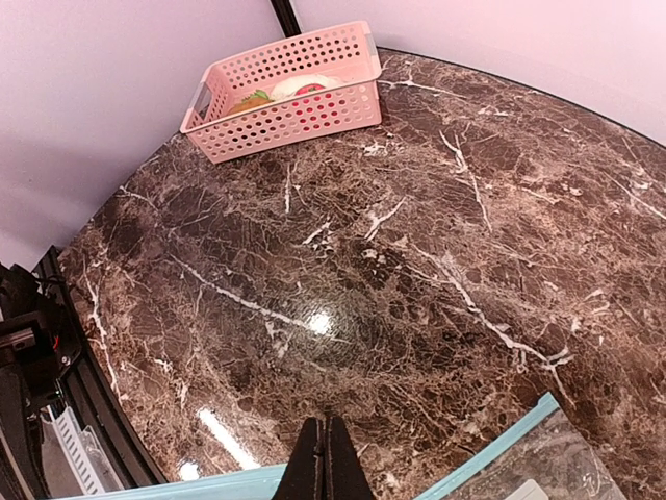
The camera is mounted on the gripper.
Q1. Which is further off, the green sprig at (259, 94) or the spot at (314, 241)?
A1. the green sprig at (259, 94)

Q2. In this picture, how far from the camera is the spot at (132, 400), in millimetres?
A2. 357 mm

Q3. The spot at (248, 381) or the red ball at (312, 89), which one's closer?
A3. the spot at (248, 381)

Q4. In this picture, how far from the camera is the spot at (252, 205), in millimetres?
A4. 462 mm

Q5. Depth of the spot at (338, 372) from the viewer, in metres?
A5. 0.319 m

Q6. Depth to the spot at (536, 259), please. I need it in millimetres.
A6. 317 mm

